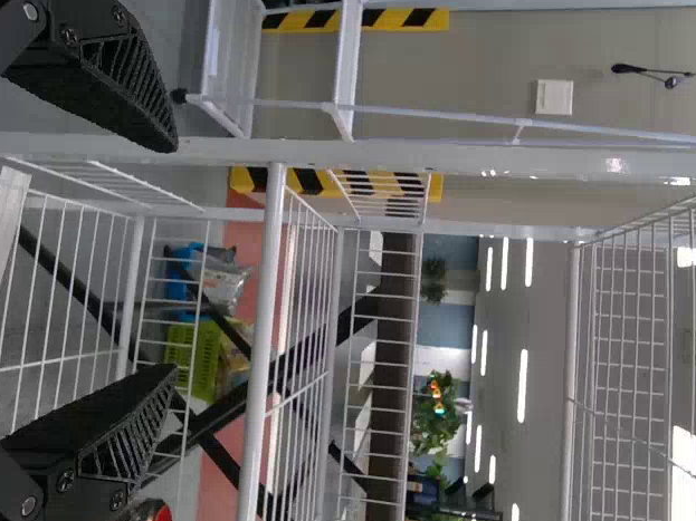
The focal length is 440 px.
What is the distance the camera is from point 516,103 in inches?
60.00

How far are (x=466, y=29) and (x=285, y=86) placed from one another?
2.318ft

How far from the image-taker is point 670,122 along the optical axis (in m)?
1.43

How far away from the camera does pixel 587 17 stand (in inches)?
59.74

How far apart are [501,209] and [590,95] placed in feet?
1.59

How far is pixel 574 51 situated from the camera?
59.46 inches

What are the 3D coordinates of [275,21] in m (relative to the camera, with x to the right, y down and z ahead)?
(-0.290, -0.955, 1.734)

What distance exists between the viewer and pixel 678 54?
144.7 centimetres

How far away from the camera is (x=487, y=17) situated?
1.58 m

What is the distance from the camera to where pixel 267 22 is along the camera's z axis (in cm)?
173.8

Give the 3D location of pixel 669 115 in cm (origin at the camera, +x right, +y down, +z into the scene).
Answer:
(106.5, -48.1, 142.9)

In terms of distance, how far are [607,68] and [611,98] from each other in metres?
0.11

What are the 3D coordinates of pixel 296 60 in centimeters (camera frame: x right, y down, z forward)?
(-20.0, -78.0, 169.8)

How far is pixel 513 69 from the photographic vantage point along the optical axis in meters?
1.54

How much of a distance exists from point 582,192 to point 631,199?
0.519 feet

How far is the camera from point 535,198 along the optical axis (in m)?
1.50

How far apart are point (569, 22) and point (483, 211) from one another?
0.72 meters

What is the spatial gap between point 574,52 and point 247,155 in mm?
1629
